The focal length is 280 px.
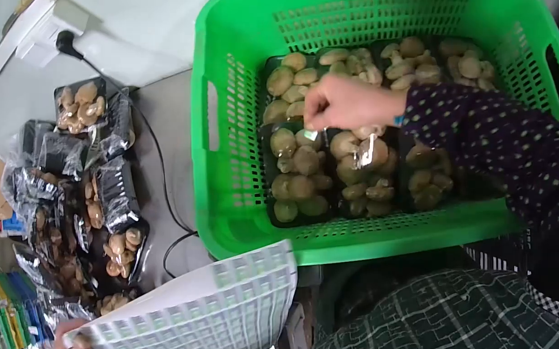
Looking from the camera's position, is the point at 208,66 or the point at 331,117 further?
the point at 208,66

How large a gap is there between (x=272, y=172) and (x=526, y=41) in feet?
1.779

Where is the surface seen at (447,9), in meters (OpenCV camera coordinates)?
(0.319, -0.325, 0.402)

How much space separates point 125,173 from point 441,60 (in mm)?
791

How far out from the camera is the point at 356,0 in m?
0.410

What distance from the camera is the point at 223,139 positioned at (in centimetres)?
42.4

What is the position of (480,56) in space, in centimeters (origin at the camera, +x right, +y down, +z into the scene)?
(42.5, -25.6, 44.3)

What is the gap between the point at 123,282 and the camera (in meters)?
0.662

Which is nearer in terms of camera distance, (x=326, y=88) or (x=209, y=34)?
(x=326, y=88)

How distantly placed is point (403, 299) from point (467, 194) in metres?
0.355

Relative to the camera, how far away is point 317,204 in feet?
1.672

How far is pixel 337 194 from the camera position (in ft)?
1.734

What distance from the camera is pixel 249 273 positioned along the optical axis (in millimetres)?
270

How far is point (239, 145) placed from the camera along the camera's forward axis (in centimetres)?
47.5

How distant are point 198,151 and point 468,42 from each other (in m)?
0.568

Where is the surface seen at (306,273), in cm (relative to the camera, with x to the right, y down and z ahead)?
(7.9, 31.3, 83.9)

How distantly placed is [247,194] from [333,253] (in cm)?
21.3

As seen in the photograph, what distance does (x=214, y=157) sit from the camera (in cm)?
39.0

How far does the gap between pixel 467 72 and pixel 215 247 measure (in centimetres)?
54.0

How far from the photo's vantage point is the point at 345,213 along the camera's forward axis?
53.3cm
